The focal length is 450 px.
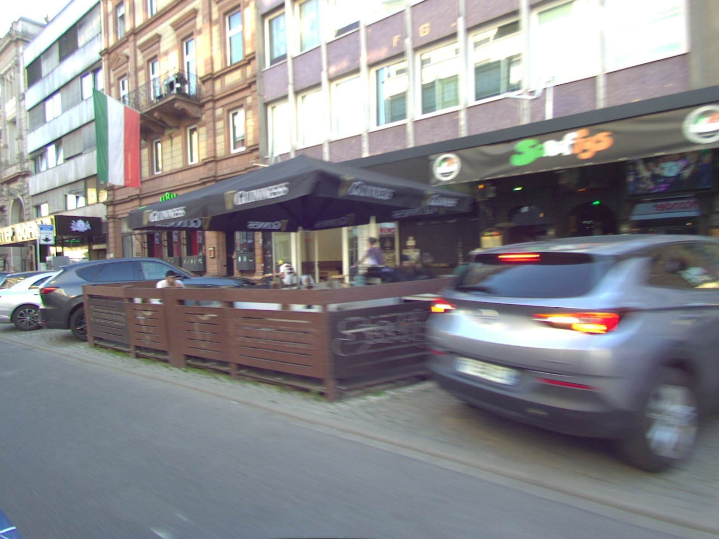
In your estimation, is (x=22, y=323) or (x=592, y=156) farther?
(x=22, y=323)

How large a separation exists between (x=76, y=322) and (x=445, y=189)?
767 centimetres

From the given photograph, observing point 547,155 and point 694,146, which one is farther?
point 547,155

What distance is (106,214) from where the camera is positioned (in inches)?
894

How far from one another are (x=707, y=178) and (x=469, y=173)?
159 inches

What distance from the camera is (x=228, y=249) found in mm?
17875

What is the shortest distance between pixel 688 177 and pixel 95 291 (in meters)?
10.9

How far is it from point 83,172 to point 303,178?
25.6 meters

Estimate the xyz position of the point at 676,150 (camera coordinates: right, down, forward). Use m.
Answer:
(4.72, -1.73, 7.08)

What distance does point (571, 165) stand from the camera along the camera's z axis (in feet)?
25.9

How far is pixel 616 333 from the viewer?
115 inches

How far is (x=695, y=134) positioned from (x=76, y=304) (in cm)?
1108

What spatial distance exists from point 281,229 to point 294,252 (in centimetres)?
682

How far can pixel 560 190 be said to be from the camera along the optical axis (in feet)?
32.1

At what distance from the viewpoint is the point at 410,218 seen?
853 cm

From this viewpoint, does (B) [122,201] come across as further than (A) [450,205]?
Yes

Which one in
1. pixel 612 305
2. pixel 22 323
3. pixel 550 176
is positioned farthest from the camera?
pixel 22 323

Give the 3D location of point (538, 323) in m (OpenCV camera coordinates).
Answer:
(1.20, 0.35, 3.13)

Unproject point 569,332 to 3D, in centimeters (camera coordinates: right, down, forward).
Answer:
(134, 39, 299)

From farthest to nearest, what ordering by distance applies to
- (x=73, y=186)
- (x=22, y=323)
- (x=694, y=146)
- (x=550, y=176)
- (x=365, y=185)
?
(x=73, y=186) → (x=22, y=323) → (x=550, y=176) → (x=694, y=146) → (x=365, y=185)

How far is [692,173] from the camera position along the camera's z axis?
851 cm

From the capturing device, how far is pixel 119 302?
8521 millimetres

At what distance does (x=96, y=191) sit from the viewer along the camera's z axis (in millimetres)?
24083
